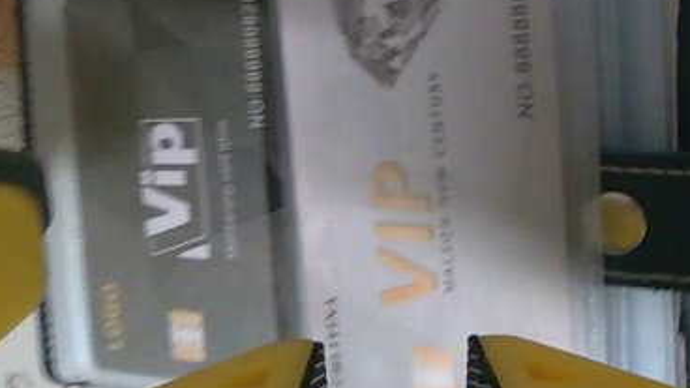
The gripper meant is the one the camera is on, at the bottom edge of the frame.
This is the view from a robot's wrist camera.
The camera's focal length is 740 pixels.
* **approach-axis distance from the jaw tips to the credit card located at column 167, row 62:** 7.3 cm.
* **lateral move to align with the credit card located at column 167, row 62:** 4.7 cm to the left.
